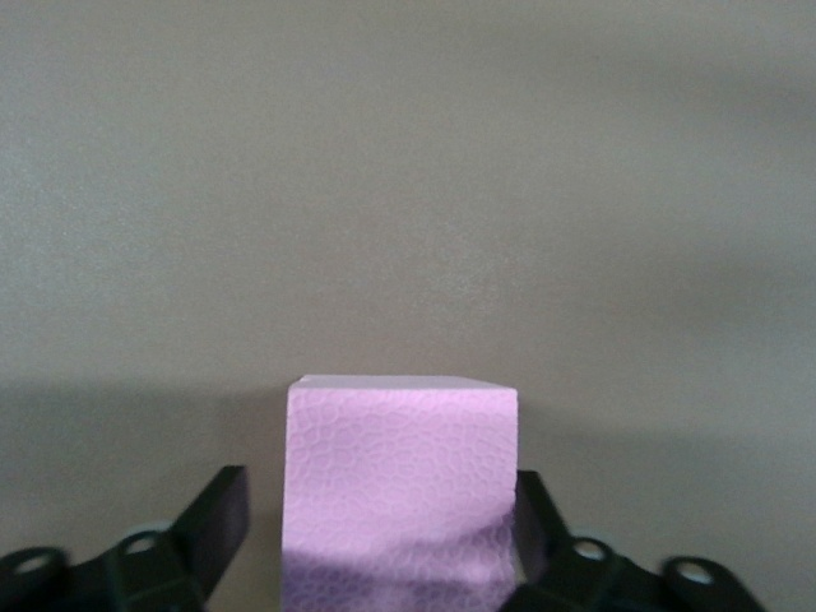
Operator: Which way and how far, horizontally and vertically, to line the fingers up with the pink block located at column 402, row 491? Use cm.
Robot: 0.8 cm to the right / 2.0 cm up.
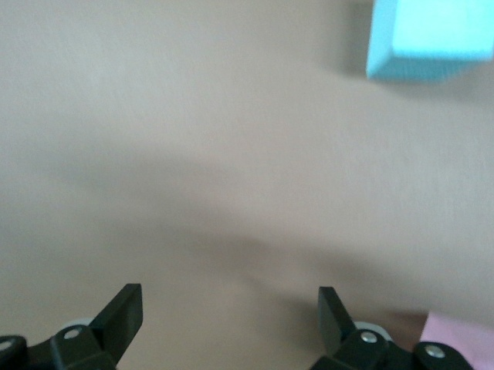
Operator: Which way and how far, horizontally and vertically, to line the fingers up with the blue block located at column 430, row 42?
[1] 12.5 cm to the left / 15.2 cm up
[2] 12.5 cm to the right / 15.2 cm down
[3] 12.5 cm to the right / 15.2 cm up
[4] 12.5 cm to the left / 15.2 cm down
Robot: 3
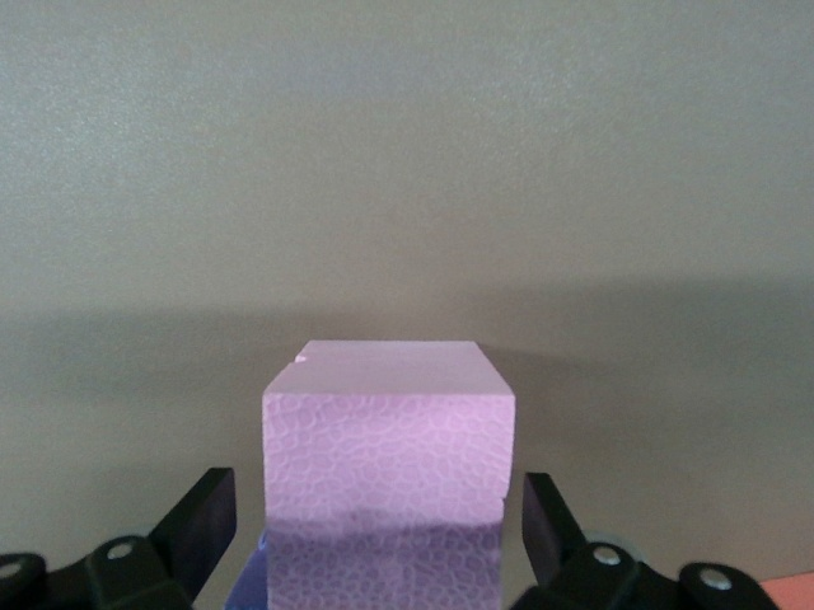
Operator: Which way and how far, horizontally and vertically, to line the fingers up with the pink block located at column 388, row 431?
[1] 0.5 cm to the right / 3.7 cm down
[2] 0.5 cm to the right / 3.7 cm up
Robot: 2
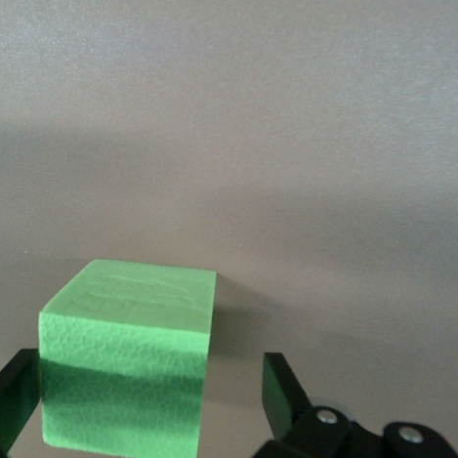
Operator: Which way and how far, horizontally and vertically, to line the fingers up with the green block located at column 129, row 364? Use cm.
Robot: 0.6 cm to the left / 1.8 cm up.
